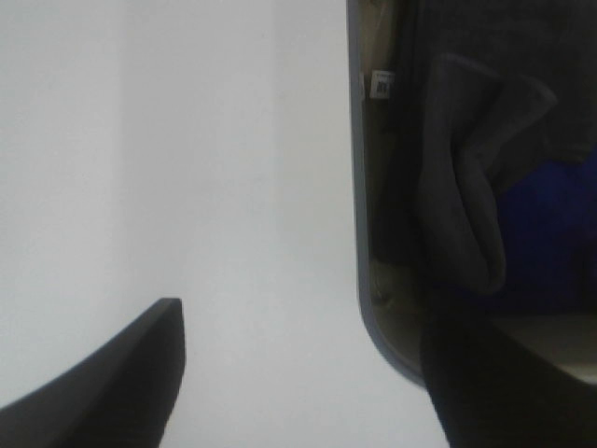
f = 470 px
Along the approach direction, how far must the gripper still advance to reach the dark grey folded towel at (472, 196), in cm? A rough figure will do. About 19 cm along the axis.
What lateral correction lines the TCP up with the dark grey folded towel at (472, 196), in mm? About 119 mm to the right.
